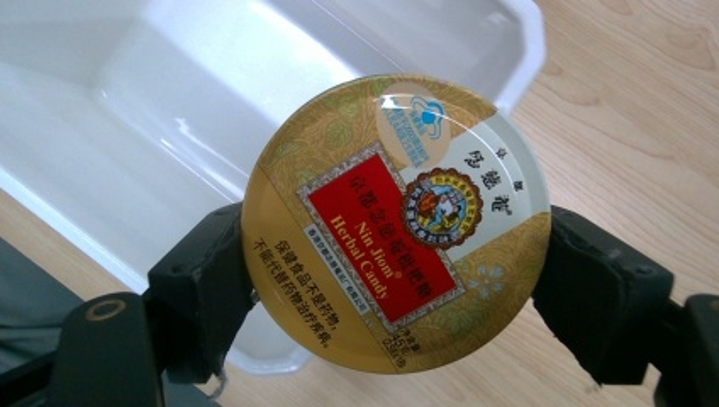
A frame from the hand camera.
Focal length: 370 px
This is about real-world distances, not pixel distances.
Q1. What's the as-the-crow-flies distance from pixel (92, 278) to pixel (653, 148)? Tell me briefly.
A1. Somewhere around 42.0cm.

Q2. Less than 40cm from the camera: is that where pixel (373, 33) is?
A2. yes

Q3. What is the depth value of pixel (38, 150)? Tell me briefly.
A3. The camera is 18.3cm from pixel (38, 150).

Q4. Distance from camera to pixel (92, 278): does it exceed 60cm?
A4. no

